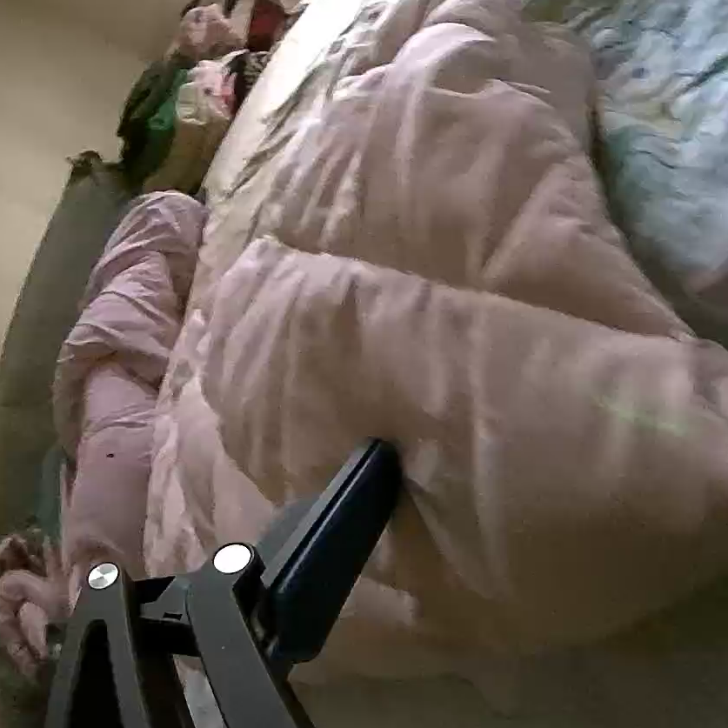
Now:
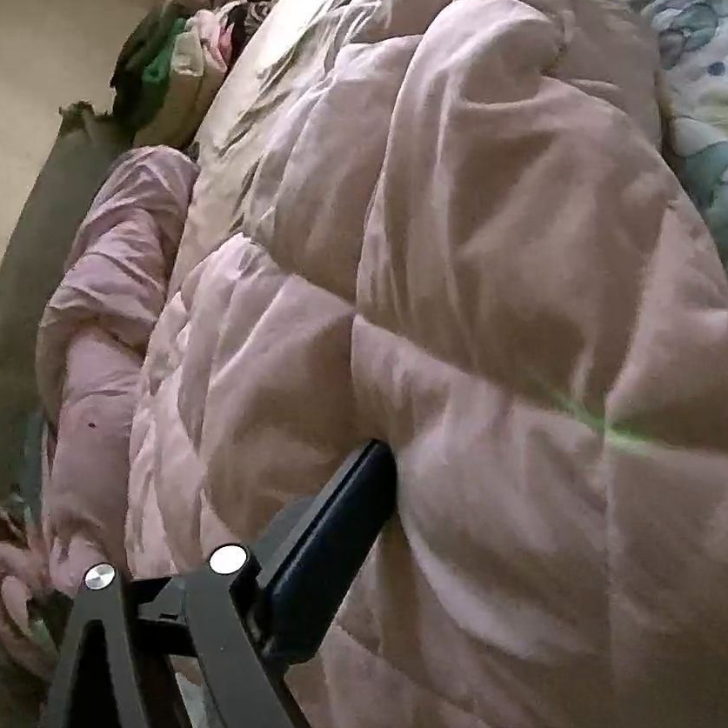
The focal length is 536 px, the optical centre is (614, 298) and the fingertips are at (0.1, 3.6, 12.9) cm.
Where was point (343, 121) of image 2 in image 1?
[333, 129]
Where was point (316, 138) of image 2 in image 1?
[313, 146]
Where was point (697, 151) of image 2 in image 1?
[614, 134]
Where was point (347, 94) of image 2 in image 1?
[337, 110]
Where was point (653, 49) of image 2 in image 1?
[588, 62]
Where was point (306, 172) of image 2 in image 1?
[305, 172]
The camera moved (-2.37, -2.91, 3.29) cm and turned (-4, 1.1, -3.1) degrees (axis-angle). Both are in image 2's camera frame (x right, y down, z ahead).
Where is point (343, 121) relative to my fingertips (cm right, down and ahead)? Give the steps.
Same point in image 1: (333, 129)
Lens distortion: too large to triangulate
Estimated depth ~ 13.4 cm
Right of the camera ~ -7.8 cm
Down from the camera ~ -5.1 cm
From the fingertips = (right, down, depth) - fingertips = (-7.8, -5.1, 13.4) - (0.1, 3.6, 12.9) = (-7.9, -8.7, 0.5) cm
Between the fingers? no
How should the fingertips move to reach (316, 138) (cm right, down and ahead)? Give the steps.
Same point in image 1: (313, 146)
Lens distortion: too large to triangulate
Estimated depth ~ 13.7 cm
Right of the camera ~ -8.9 cm
Down from the camera ~ -4.8 cm
From the fingertips = (right, down, depth) - fingertips = (-8.9, -4.8, 13.7) - (0.1, 3.6, 12.9) = (-9.0, -8.4, 0.8) cm
Between the fingers? no
